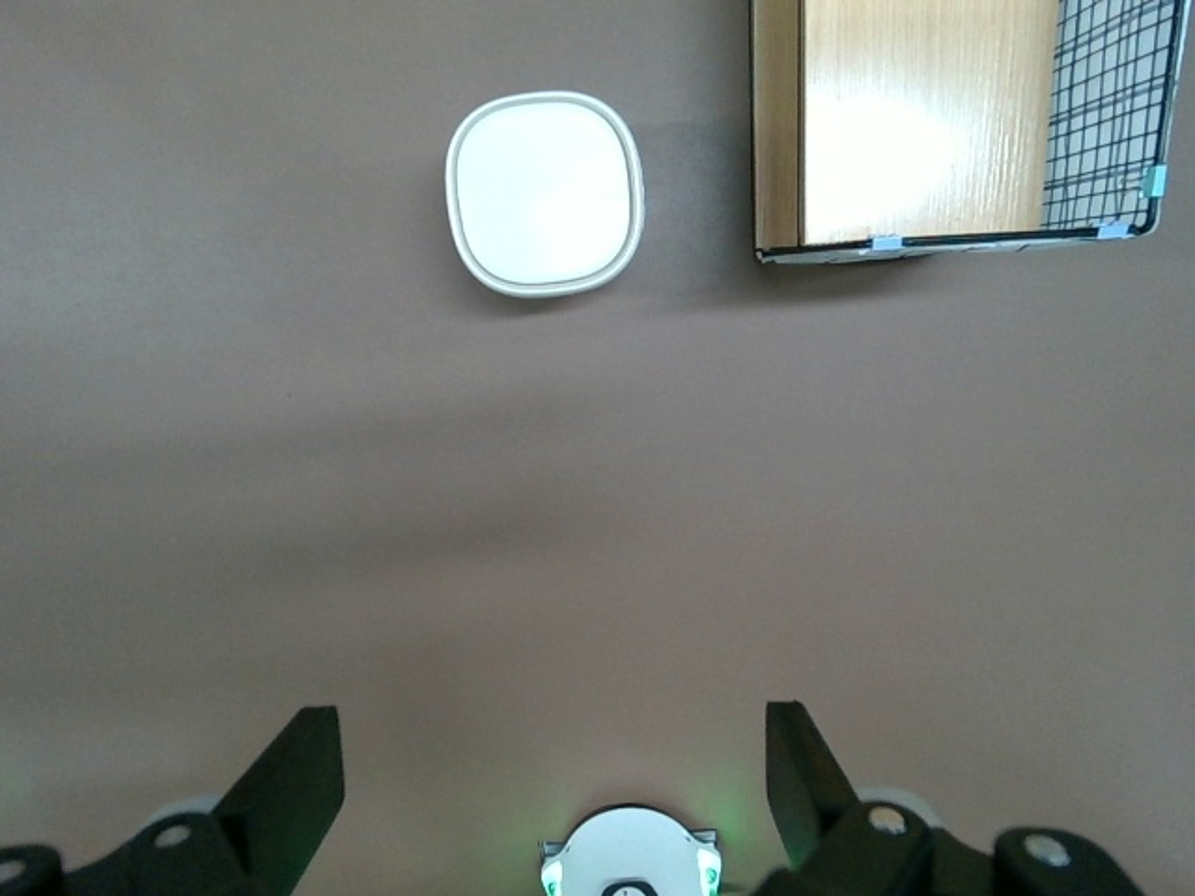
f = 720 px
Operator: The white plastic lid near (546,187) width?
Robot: 0.129 m
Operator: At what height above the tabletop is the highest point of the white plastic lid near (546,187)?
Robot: 0.142 m
